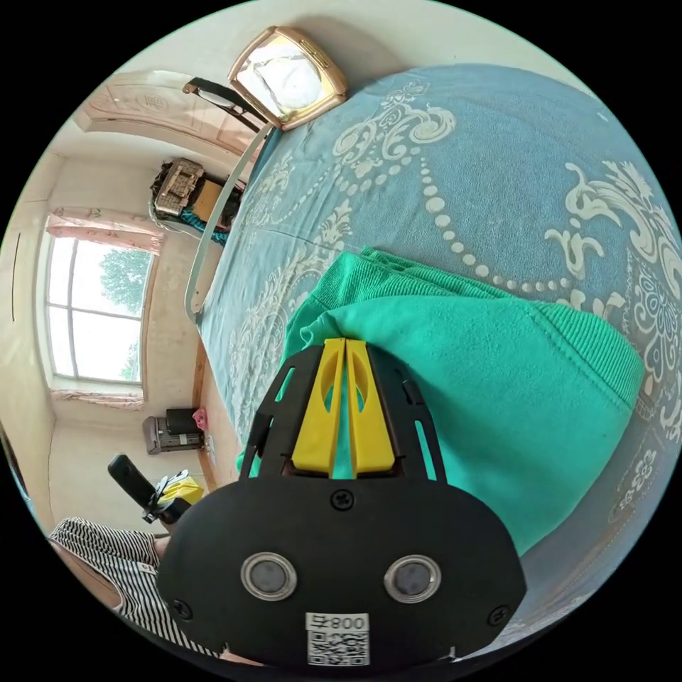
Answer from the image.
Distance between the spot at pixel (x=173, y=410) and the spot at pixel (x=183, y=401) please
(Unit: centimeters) 25.7
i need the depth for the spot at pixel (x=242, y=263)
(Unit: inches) 20.2
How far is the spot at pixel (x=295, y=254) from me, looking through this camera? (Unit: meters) 0.331
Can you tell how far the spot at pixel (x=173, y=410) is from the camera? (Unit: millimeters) 2708
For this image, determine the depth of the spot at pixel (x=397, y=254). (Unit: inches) 8.0
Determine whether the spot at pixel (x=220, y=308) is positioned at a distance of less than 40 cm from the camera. No.
